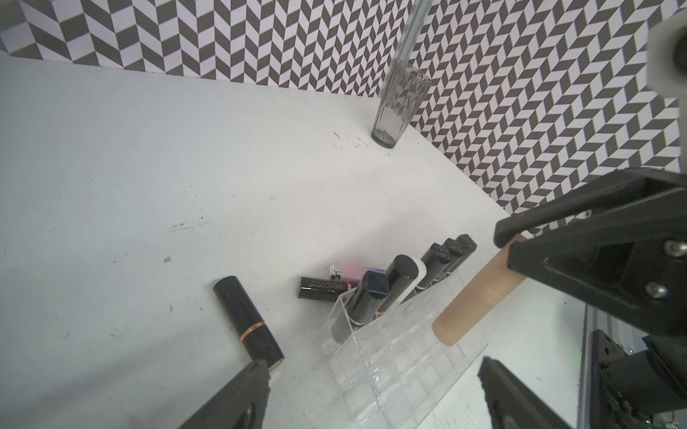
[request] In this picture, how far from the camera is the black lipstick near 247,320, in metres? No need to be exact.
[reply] Depth: 0.20 m.
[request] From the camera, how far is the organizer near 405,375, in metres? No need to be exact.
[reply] The organizer near 405,375 sits about 0.23 m away.
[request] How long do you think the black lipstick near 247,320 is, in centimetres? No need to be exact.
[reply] Maybe 8 cm.
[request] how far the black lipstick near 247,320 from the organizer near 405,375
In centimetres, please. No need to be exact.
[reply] About 15 cm, straight-line.
